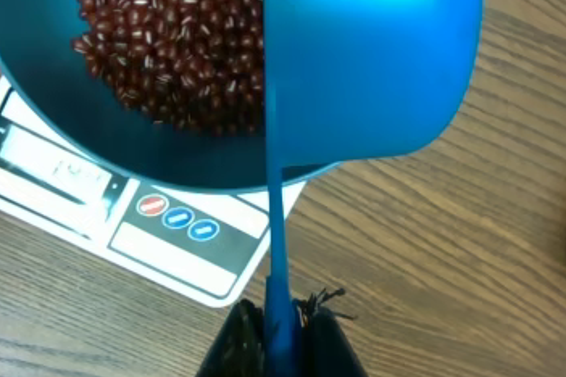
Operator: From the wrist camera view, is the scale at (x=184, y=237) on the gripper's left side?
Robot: Yes.
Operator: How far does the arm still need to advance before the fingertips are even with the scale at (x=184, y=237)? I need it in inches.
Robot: Roughly 6.0 in.
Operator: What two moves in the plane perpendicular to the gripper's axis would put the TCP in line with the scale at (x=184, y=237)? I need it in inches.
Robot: Left by 2.3 in and down by 3.4 in.
